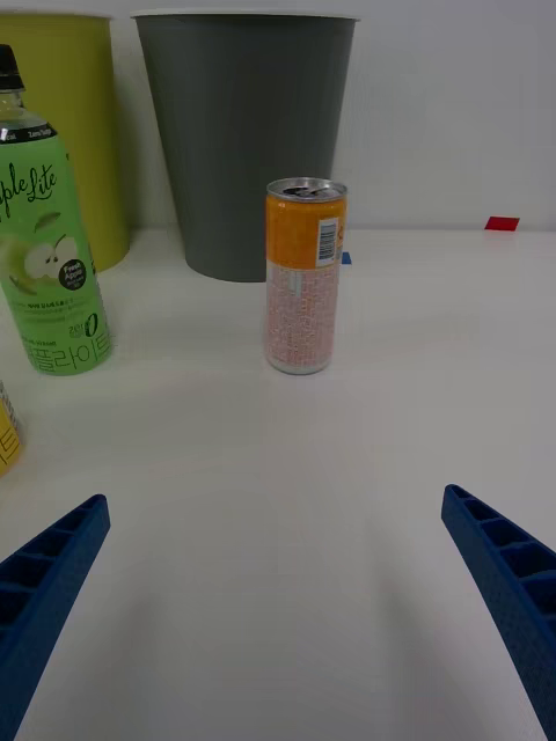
Is the can at pixel 304,227 small enough across to fit a 64 millimeters opening? Write 1 for yes and 0 for no. Answer: 1
Measure the can at pixel 304,227 for me, longest side. (in millimetres) Roughly is fine. Answer: 139 millimeters
For this image, determine the depth of the gray bin. (in millimetres) Roughly is fine. Answer: 375 millimeters
distance from camera to the can at pixel 304,227? (in millimetres) Roughly is fine. Answer: 278 millimeters
From where this photo was taken, how far away is the green bottle? (in millimetres) Roughly is fine. Answer: 295 millimeters
